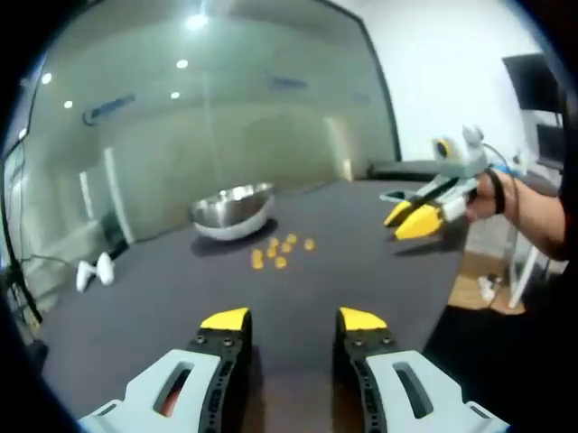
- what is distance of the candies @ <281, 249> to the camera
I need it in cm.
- 30.3 centimetres
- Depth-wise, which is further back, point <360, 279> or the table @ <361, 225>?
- the table @ <361, 225>
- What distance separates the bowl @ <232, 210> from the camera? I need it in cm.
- 30.1 centimetres
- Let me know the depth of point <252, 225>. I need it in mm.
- 337 millimetres
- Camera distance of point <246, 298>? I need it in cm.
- 20.0 centimetres
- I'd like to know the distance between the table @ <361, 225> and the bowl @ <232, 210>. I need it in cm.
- 22.3 centimetres
